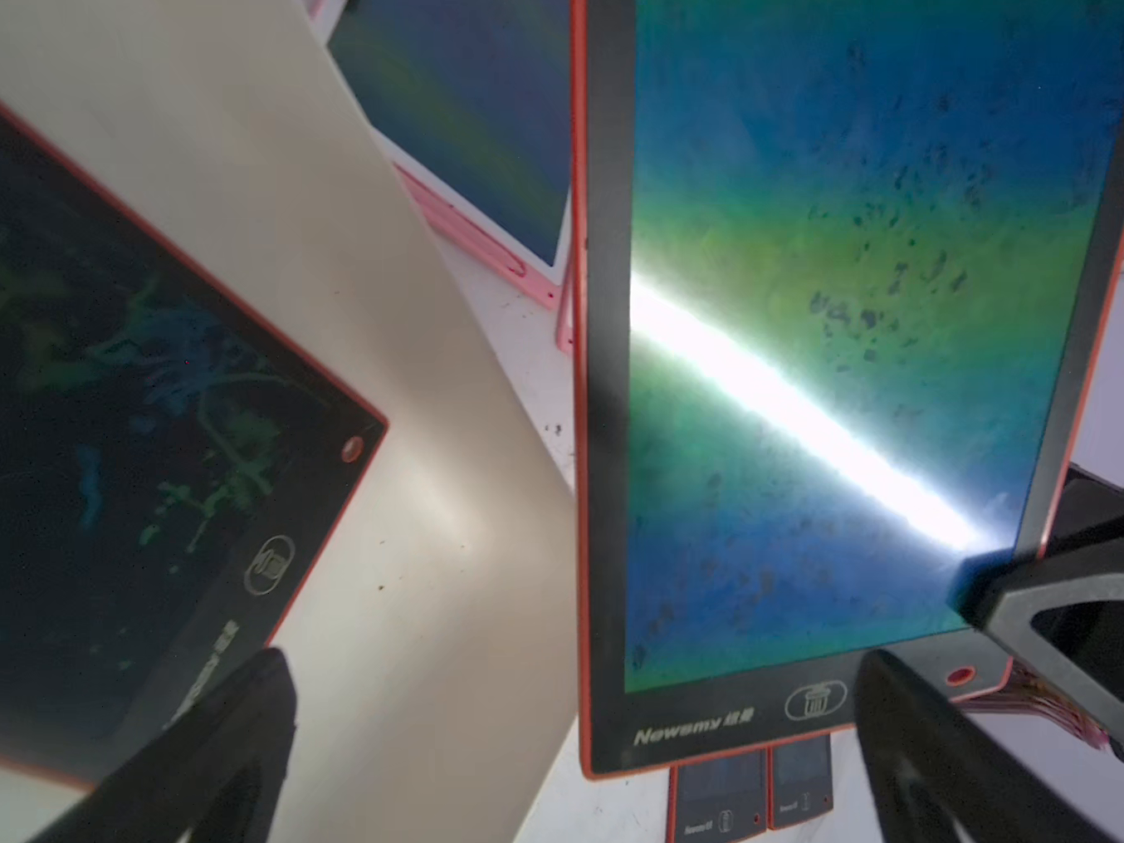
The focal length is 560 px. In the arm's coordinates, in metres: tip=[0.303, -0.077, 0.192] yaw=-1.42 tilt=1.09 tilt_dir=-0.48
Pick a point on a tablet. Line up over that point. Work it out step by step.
Tablet: at (873, 56)
Spot straight below the gripper: (232, 619)
Error right in the picture ~ 0.030 m
Error up in the picture ~ 0.113 m
Picture right, in the arm's axes = (cos(yaw), sin(yaw)) = (cos(-1.42), sin(-1.42)) = (0.150, -0.989)
Picture up, in the arm's axes = (-sin(yaw), cos(yaw)) = (0.989, 0.150)
Move = error right * picture right + error up * picture up = 0.030 * (0.150, -0.989) + 0.113 * (0.989, 0.150) = (0.116, -0.013) m
Goal = tip + move = (0.303, -0.077) + (0.116, -0.013) = (0.419, -0.090) m
Length of the move = sqrt(0.116**2 + (-0.013)**2) = 0.117 m
Already lined up (within 0.02 m)? 0.117 >= 0.02, so no
